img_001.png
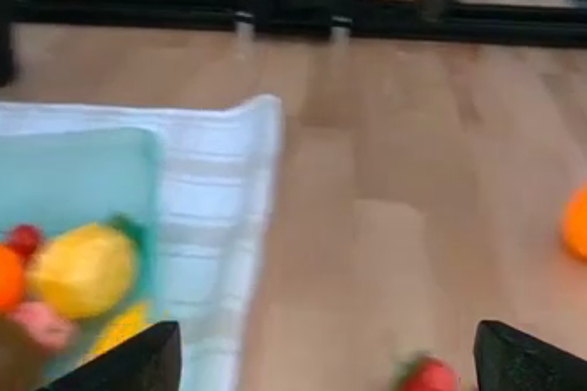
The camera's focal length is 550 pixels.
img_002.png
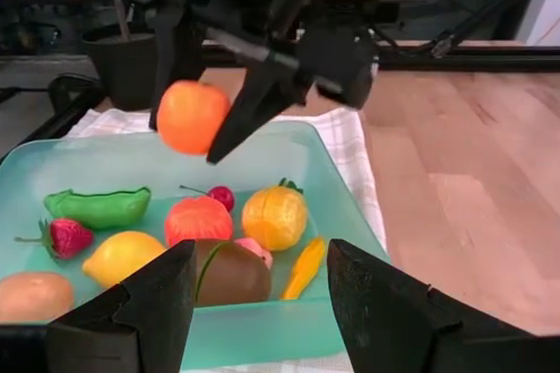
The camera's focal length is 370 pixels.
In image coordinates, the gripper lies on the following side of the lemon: right.
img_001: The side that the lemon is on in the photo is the left.
